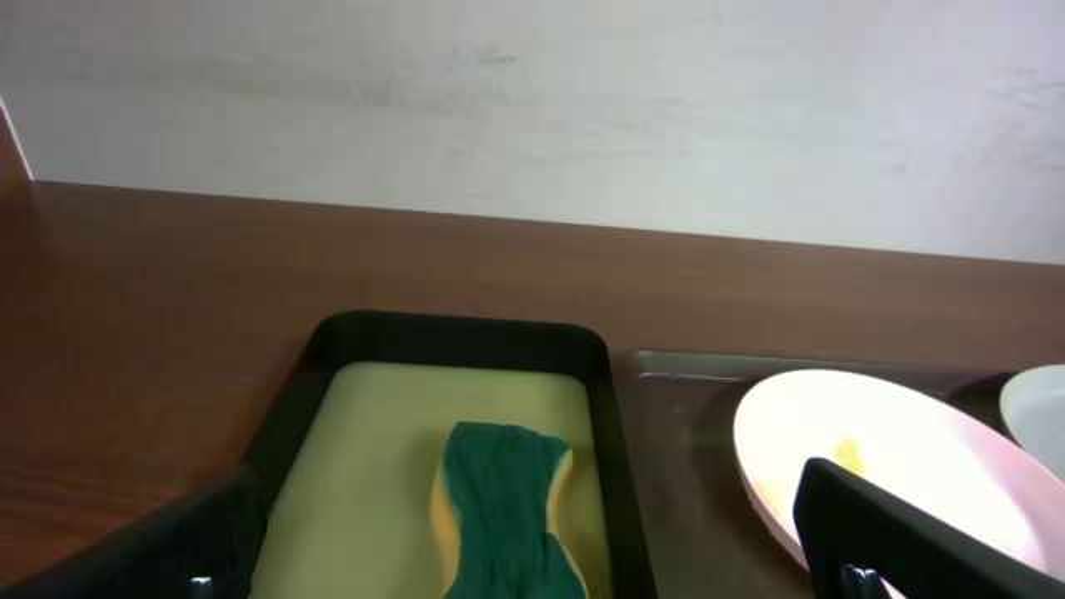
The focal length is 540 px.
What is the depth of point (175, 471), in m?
0.288
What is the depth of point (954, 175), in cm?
59.9
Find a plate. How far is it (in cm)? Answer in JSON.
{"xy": [841, 416], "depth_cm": 37.1}
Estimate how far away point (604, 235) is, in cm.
60.7
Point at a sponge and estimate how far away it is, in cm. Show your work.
Pixel: (505, 468)
Edge pixels: (431, 510), (556, 510)
Span in the image = 556 - 431 = 125 px
Actual span ≈ 6.0 cm
Distance = focal length · actual span / span in the image = 540 · 6.0 / 125 = 25.9 cm
